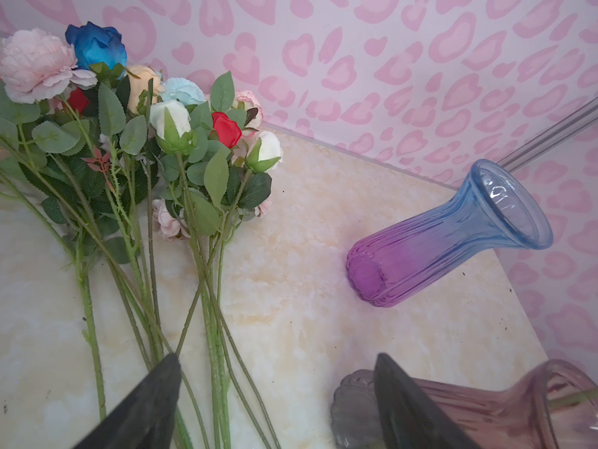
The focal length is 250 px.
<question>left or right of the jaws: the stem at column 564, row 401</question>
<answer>right</answer>
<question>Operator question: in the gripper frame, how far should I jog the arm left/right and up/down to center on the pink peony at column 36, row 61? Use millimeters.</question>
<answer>left 216, up 109</answer>
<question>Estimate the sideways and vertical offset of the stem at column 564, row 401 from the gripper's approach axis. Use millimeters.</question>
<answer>right 203, down 93</answer>
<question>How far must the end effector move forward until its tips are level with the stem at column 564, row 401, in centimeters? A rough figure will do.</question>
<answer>4</answer>
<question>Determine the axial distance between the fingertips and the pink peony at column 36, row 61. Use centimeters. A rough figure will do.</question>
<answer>21</answer>
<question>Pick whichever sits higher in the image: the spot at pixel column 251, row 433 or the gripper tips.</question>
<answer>the gripper tips</answer>
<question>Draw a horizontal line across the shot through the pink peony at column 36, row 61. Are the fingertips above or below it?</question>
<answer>below</answer>
